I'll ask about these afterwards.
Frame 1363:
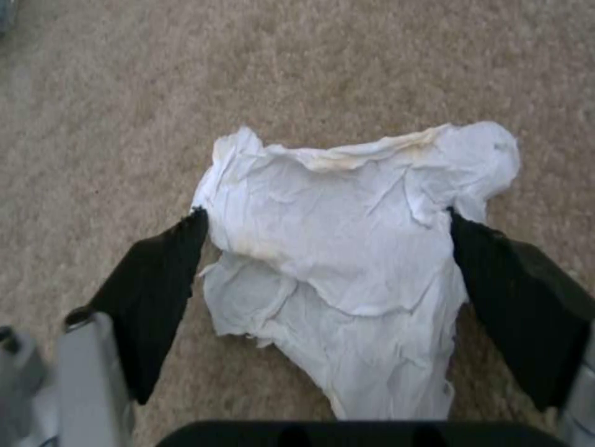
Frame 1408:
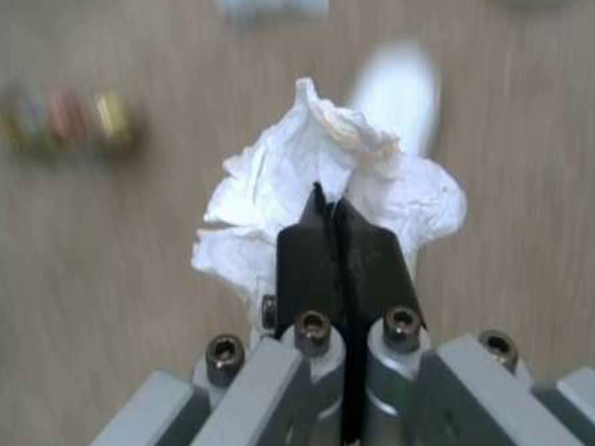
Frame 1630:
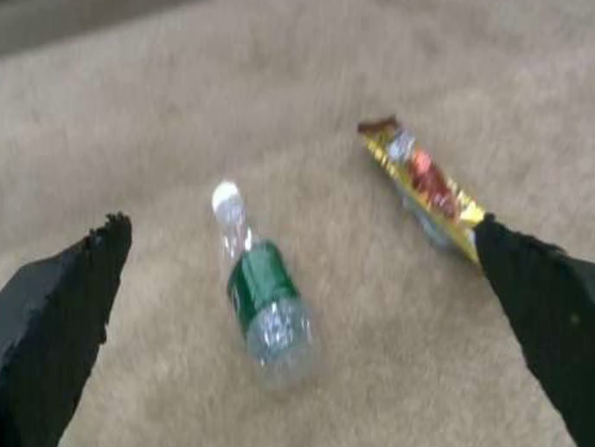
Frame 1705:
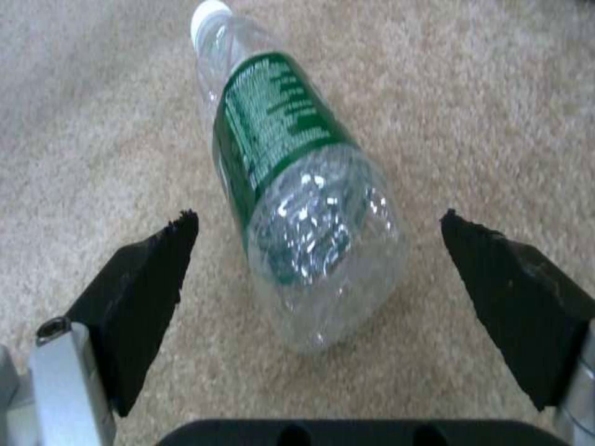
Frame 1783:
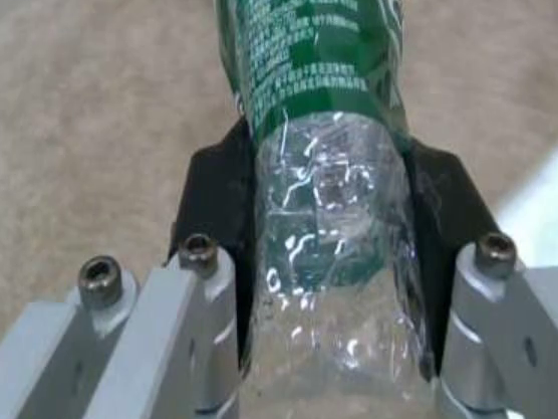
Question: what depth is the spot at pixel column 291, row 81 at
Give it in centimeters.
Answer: In this image, the depth of the spot at pixel column 291, row 81 is roughly 10.3 cm.

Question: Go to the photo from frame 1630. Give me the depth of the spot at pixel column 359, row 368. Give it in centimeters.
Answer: By my estimate, the spot at pixel column 359, row 368 is 39.1 cm from the camera.

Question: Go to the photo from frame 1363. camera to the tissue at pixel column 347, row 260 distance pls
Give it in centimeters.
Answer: The tissue at pixel column 347, row 260 is at a depth of 11.6 cm.

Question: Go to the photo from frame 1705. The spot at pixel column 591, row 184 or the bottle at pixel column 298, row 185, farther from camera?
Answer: Of the spot at pixel column 591, row 184 and the bottle at pixel column 298, row 185, the camera is farther from the spot at pixel column 591, row 184.

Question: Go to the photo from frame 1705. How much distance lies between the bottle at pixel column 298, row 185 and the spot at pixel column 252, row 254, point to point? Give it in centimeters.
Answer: The Euclidean distance from the bottle at pixel column 298, row 185 to the spot at pixel column 252, row 254 measures 2.6 cm.

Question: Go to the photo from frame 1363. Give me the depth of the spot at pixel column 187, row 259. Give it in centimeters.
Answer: The camera's distance to the spot at pixel column 187, row 259 comes out to 11.1 cm.

